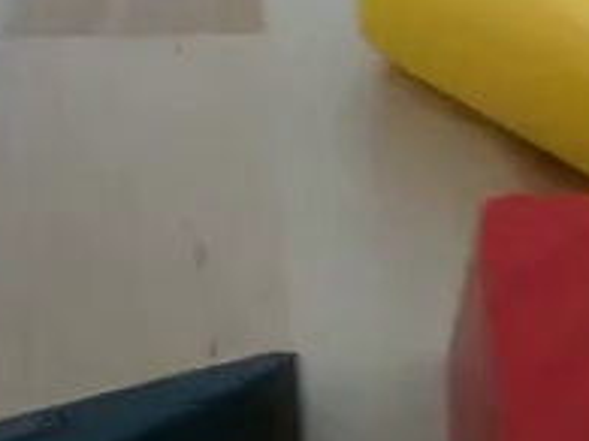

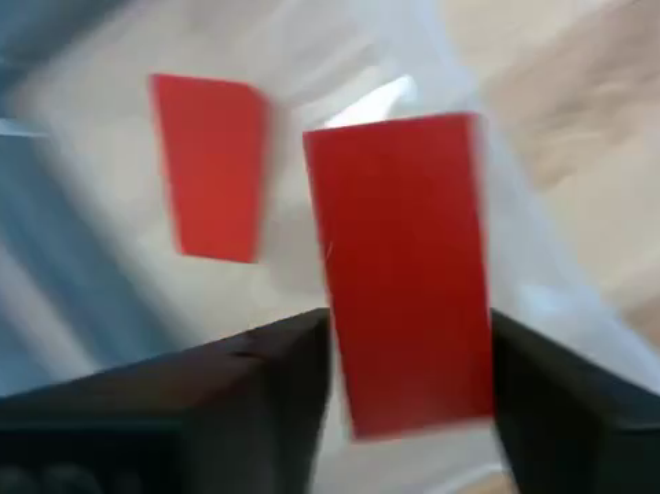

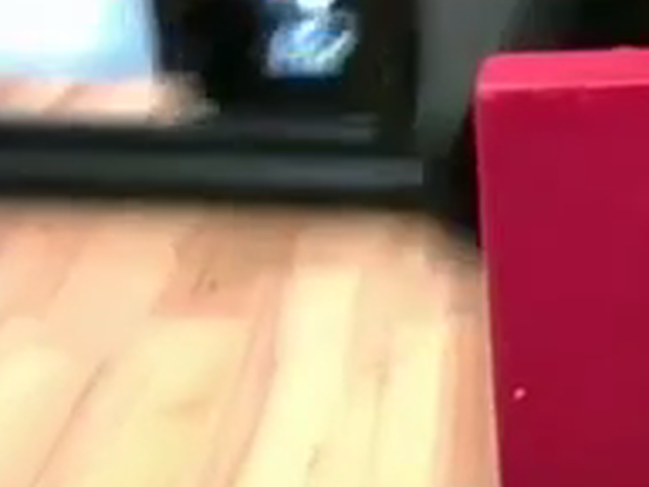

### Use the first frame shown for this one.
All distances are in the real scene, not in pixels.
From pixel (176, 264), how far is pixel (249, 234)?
0.4 inches

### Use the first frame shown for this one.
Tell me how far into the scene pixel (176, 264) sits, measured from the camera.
5.0 inches

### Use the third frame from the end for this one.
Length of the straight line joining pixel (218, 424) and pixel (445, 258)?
1.9 inches

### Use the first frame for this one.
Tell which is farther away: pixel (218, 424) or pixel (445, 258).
pixel (445, 258)

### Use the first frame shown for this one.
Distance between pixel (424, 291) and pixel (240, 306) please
0.9 inches

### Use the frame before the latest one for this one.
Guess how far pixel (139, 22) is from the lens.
6.7 inches

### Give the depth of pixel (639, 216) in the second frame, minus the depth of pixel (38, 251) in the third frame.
-16.5 inches

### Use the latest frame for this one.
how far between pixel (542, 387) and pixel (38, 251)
20.5 inches

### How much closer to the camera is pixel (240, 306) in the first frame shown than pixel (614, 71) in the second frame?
1.1 inches

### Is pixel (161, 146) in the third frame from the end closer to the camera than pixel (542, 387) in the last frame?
no

